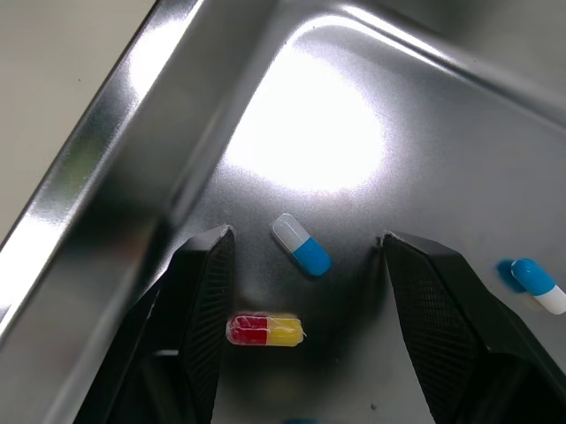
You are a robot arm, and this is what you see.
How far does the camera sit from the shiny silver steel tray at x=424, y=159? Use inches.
Depth: 4 in.
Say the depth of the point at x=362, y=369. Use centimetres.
The depth is 10 cm.
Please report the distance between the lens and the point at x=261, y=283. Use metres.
Roughly 0.10 m from the viewpoint.
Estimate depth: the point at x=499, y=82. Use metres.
Maybe 0.11 m.
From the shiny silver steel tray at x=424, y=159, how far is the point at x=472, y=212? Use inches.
Roughly 1 in.
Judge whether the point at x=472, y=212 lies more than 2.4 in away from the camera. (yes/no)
yes
